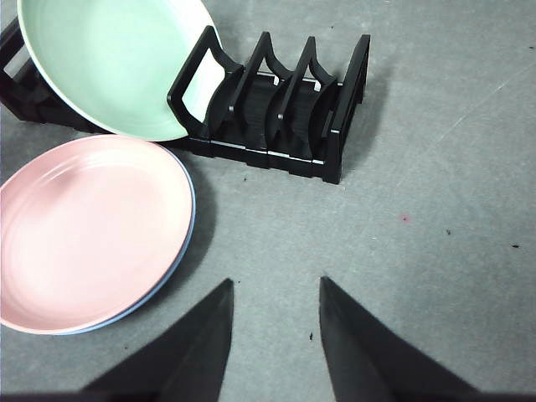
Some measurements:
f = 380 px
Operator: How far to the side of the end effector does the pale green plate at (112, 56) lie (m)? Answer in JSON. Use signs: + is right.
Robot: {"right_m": -0.160}
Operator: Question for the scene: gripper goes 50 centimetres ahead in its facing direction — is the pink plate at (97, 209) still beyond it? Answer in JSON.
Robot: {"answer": false}
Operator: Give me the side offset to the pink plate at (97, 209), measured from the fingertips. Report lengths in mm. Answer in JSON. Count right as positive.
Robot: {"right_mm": -177}
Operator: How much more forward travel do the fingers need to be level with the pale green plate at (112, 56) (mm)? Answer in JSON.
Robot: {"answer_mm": 297}
